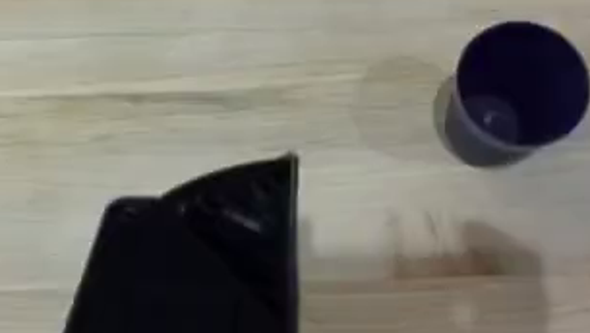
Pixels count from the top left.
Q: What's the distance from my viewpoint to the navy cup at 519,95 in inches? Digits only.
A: 18.8
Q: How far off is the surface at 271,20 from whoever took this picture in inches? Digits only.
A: 20.5
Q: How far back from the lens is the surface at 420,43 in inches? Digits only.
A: 20.2
